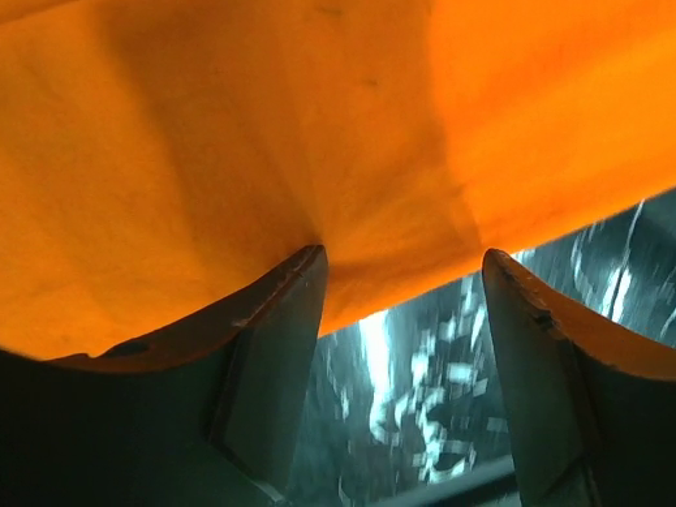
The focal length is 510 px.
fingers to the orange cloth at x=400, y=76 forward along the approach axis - 0.029 metres
